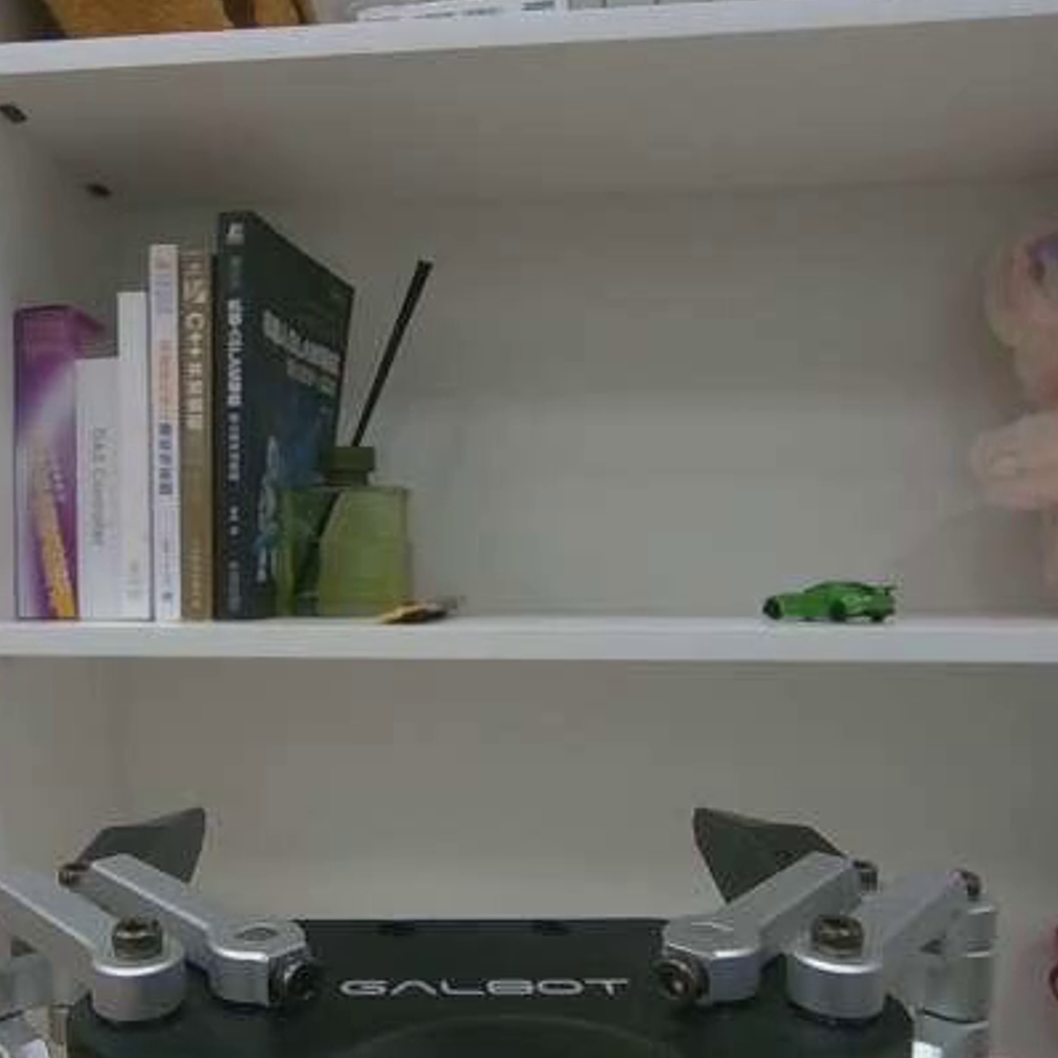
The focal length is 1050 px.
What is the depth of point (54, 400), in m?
0.68
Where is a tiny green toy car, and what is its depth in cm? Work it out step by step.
Position in the image: (838, 602)
Edges: (766, 602), (894, 602)
Apparent size = 894 − 766 = 128 px
Physical size ≈ 7.4 cm
Depth = focal length × physical size ÷ apparent size = 1050 × 7.4 ÷ 128 = 60.7 cm
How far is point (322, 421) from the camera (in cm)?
79.7
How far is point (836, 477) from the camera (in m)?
0.79
